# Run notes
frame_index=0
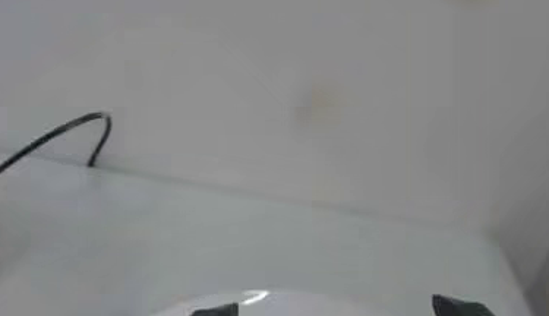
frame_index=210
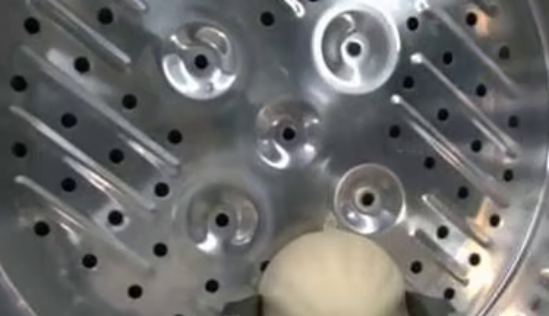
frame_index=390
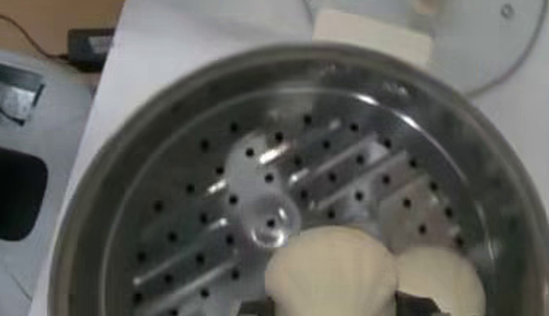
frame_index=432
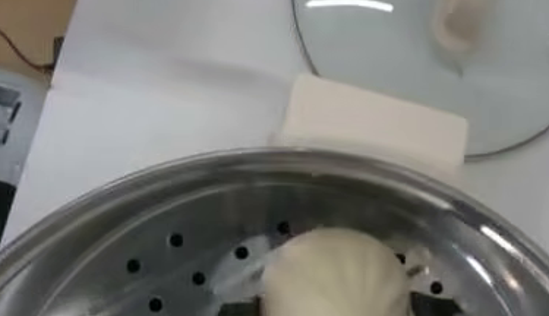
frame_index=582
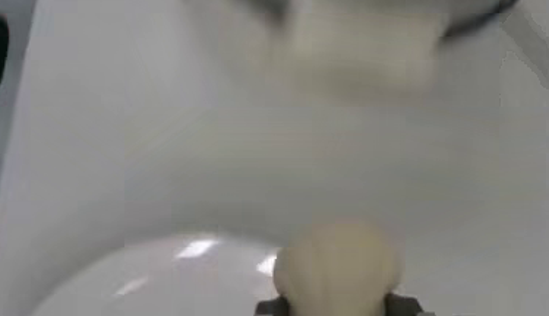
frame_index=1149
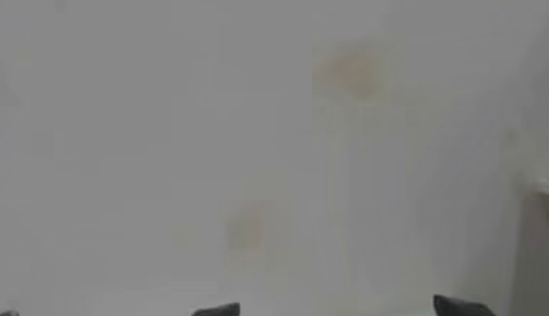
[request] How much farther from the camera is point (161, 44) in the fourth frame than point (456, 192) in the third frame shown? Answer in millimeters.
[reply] 75 mm
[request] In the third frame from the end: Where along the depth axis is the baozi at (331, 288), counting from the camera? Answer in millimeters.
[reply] 220 mm
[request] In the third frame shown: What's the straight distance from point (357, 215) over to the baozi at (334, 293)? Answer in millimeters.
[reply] 137 mm
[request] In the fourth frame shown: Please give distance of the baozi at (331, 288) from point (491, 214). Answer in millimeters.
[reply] 79 mm
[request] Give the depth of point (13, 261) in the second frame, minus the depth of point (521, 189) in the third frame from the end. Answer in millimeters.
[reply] -171 mm
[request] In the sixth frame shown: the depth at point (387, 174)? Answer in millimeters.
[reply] 620 mm
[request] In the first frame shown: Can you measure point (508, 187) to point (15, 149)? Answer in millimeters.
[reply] 699 mm
